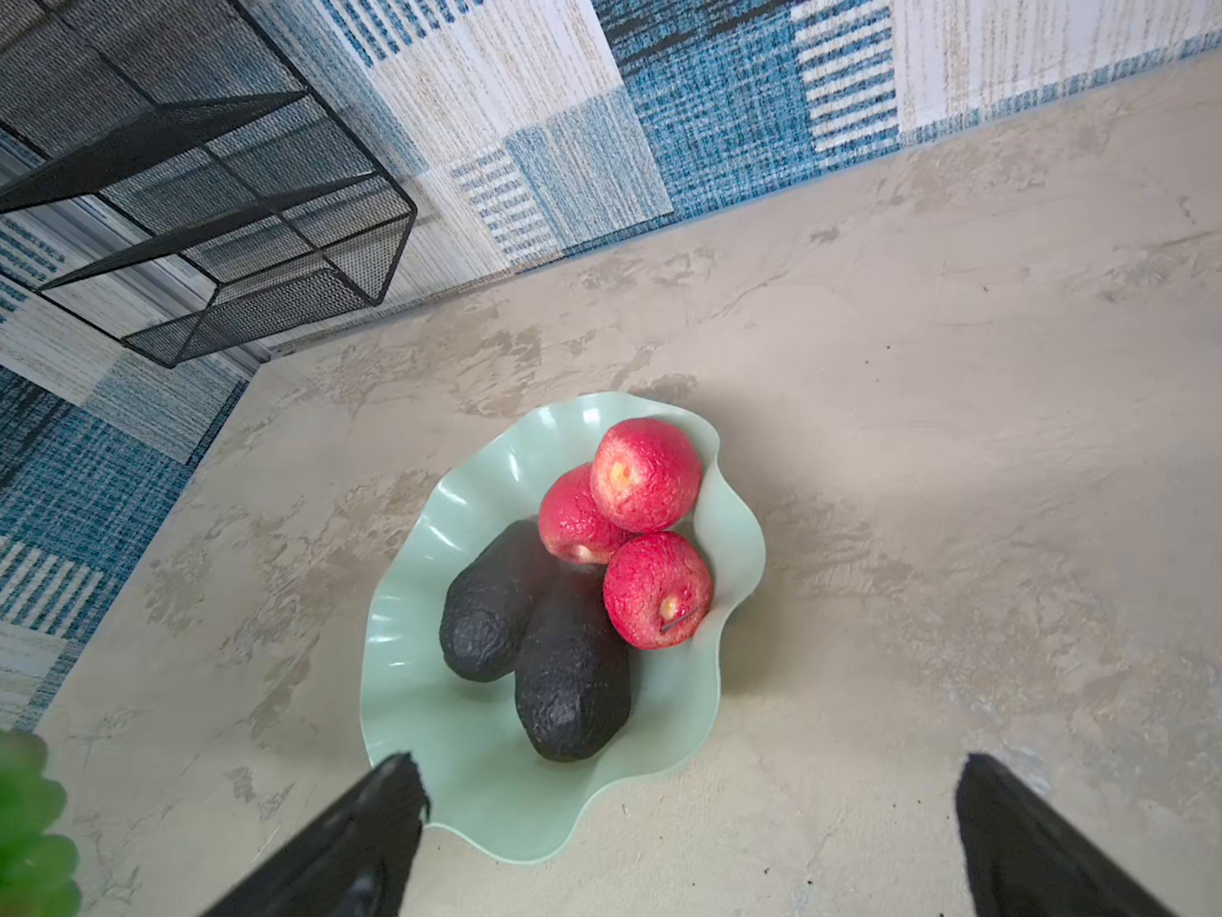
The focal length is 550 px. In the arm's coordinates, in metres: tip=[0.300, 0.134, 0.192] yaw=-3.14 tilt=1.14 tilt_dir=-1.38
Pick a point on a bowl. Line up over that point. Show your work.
Bowl: pixel (459, 760)
Spot straight below the gripper: (847, 861)
Offset right in the picture ≈ -0.177 m
Offset up in the picture ≈ 0.042 m
Picture right, in the arm's axes = (cos(yaw), sin(yaw)) = (cos(-3.14), sin(-3.14)) = (-1.000, -0.002)
Picture up, in the arm's axes = (-sin(yaw), cos(yaw)) = (0.002, -1.000)
Move = offset right × picture right + offset up × picture up = -0.177 × (-1.000, -0.002) + 0.042 × (0.002, -1.000) = (0.177, -0.042) m
Target = tip + move = (0.300, 0.134) + (0.177, -0.042) = (0.477, 0.092) m
Distance to move = √(0.177² + (-0.042)²) = 0.182 m
Already lined up (within 0.02 m)? 0.182 ≥ 0.02, so no
